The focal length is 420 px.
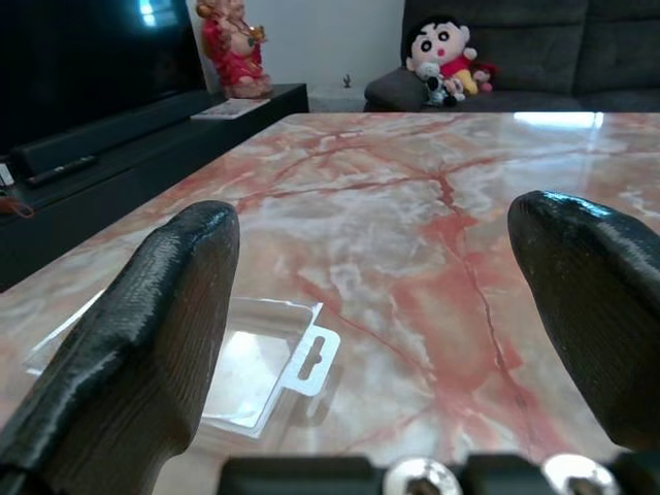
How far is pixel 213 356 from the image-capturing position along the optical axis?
3.32 inches

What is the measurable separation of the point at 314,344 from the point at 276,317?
5.6 cm

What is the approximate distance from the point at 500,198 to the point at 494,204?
0.016m

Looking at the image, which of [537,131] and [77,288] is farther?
[537,131]

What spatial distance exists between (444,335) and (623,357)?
217mm

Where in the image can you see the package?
(222, 361)

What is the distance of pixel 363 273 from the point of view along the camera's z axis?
0.344m

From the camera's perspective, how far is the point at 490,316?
287mm

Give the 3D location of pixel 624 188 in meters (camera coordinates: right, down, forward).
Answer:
(0.305, -0.053, 0.431)

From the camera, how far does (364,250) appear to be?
1.231 feet

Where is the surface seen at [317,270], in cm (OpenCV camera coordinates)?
(-1.0, 2.6, 35.3)

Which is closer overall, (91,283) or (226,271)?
(226,271)

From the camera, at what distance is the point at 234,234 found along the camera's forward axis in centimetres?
9.7

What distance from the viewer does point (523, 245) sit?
9.6 centimetres

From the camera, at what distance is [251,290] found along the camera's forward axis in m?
0.340

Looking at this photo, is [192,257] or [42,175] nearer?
[192,257]

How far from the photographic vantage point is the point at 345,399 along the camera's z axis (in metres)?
0.240

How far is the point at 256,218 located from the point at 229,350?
197 mm
